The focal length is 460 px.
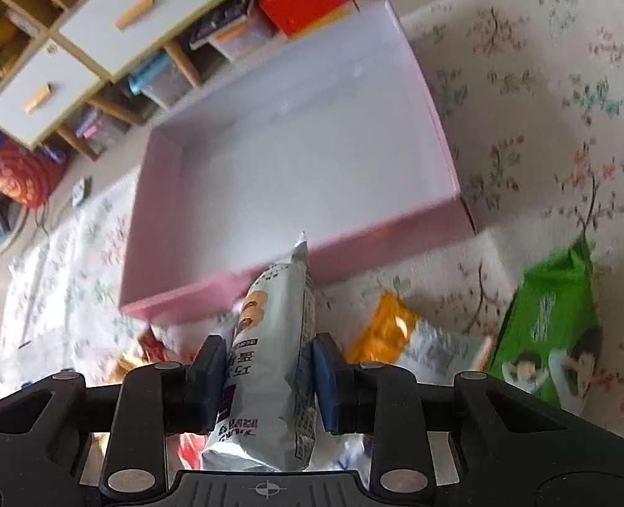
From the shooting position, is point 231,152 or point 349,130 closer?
point 349,130

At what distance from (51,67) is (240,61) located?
500 mm

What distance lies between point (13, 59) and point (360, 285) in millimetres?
1241

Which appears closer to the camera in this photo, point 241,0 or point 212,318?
point 212,318

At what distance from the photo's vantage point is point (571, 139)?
0.248 meters

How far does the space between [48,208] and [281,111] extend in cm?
131.9

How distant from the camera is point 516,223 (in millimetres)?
249

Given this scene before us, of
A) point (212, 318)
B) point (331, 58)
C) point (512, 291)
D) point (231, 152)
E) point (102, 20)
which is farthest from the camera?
point (102, 20)

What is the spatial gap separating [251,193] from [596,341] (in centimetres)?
27.9

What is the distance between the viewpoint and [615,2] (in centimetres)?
25.8

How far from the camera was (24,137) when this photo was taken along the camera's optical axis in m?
1.160

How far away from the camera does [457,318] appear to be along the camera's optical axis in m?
0.246

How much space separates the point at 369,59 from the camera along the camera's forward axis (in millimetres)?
366

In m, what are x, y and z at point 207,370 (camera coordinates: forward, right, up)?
(0.102, -0.024, -0.027)

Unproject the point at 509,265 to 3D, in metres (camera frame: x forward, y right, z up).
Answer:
(0.242, 0.110, -0.008)

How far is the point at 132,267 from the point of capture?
1.137ft

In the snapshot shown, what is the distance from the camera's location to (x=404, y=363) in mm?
238

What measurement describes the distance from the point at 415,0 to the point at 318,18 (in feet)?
0.815

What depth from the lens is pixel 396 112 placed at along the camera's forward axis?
0.329 m

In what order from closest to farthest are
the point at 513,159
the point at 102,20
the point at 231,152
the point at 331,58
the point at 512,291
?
the point at 512,291 → the point at 513,159 → the point at 331,58 → the point at 231,152 → the point at 102,20

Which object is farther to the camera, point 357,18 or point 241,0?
point 241,0

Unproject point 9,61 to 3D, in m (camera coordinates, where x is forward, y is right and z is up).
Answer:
(1.008, -0.831, 0.532)

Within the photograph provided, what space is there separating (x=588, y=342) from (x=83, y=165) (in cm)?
151.5
